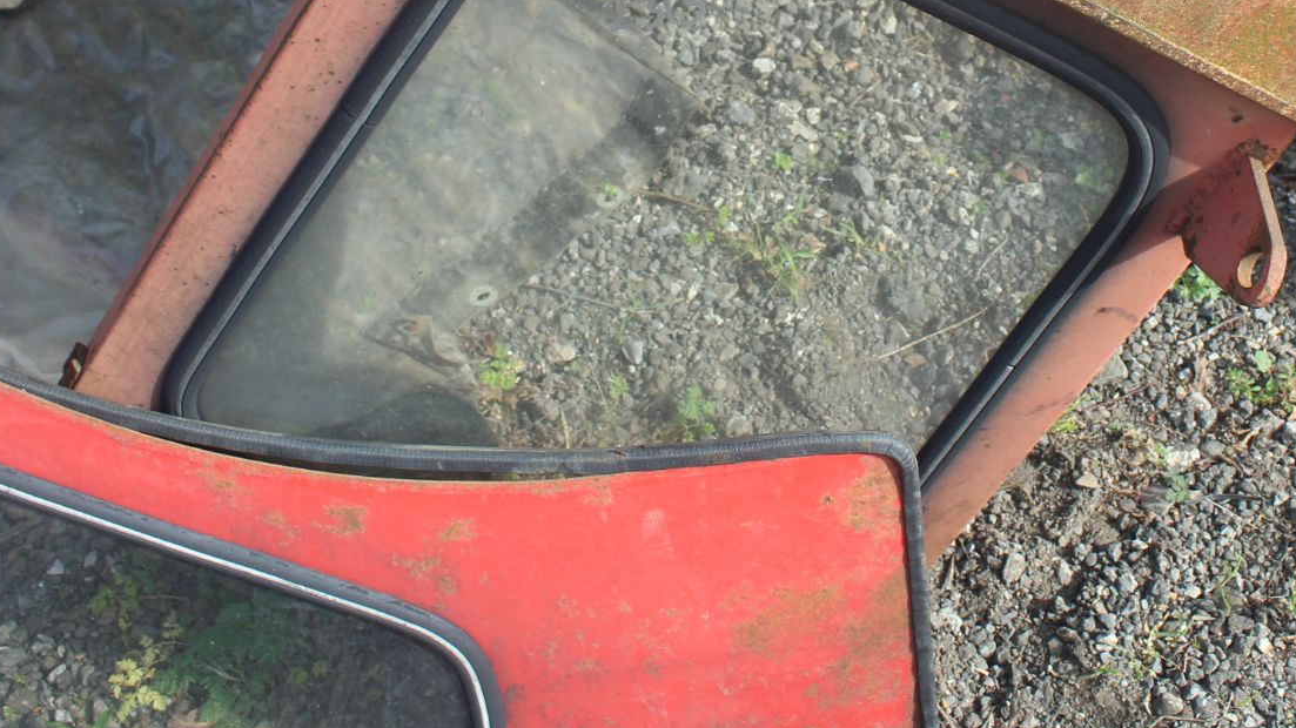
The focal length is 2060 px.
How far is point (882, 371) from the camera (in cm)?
153.2
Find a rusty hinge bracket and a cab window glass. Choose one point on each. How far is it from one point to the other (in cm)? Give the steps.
Rusty hinge bracket: pixel (1233, 226), depth ≈ 140.2 cm
Cab window glass: pixel (671, 204), depth ≈ 143.5 cm
Offset across the image ≈ 38.5 cm
Depth offset = 143.5 − 140.2 = 3.3 cm
Distance = √(offset across the image² + depth offset²) = √(38.5² + 3.3²) = 38.6 cm
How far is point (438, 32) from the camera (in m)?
1.35
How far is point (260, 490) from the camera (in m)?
1.38
